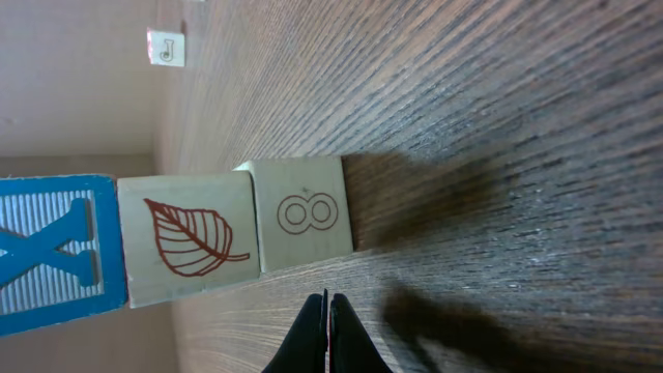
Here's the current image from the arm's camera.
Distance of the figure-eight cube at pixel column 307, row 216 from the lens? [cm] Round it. 10cm
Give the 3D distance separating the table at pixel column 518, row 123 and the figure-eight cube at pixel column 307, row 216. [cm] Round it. 6cm
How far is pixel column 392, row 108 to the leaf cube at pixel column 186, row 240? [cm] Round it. 6cm
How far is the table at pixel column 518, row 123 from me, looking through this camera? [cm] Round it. 6cm
